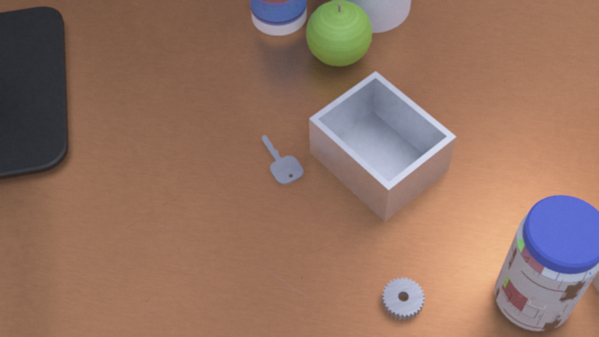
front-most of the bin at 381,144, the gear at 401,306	The gear.
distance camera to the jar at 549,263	556 millimetres.
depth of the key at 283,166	742 millimetres.
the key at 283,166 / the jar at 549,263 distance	277 millimetres.
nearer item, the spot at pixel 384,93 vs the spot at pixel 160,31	The spot at pixel 384,93.
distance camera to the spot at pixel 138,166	751 millimetres.
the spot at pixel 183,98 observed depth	796 millimetres.
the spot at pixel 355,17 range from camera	771 millimetres.
